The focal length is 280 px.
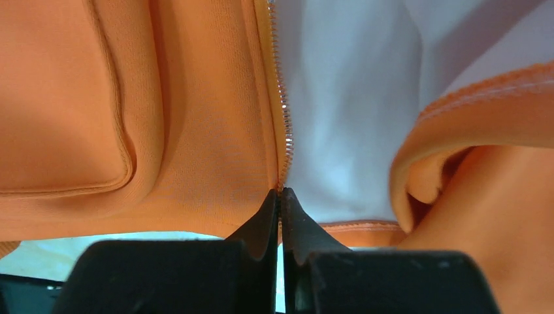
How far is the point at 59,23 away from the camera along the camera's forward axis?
10.9 centimetres

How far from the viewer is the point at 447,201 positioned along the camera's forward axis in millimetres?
133

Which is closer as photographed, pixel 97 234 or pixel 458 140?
pixel 458 140

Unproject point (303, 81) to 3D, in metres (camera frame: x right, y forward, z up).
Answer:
(0.011, 0.142, 0.038)

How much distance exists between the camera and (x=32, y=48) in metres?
0.115

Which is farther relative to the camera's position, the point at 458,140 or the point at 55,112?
the point at 55,112

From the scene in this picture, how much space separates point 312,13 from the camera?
0.126 meters

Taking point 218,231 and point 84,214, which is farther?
point 218,231

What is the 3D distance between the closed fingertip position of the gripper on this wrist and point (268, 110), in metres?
0.044

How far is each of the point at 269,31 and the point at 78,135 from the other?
0.102m

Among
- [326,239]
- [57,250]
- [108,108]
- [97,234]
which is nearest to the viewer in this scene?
[326,239]

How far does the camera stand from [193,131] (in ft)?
0.451

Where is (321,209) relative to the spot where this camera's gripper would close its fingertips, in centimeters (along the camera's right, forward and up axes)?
(2.6, 3.7, -1.5)

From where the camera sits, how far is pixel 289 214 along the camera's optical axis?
104 millimetres

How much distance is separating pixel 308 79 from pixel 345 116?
3.1 centimetres

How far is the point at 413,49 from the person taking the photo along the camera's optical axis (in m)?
0.136

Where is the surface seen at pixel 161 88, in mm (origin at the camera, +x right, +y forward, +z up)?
(-54, 126, 31)

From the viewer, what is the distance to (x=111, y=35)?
0.109 meters

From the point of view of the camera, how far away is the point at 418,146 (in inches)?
3.77

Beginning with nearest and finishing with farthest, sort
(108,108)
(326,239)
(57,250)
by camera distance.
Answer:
(326,239) < (108,108) < (57,250)

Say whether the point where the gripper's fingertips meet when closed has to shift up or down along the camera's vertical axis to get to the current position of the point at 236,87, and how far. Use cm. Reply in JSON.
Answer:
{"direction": "up", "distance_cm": 5.1}

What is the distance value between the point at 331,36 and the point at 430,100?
0.204ft

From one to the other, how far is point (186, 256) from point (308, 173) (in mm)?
143

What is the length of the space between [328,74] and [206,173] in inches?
3.16

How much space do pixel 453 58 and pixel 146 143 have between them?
15.0cm

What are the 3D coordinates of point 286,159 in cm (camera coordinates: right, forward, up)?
(0.3, 15.3, -0.2)

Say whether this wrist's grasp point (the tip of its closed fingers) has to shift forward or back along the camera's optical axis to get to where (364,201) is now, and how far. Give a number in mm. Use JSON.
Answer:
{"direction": "forward", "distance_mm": 33}
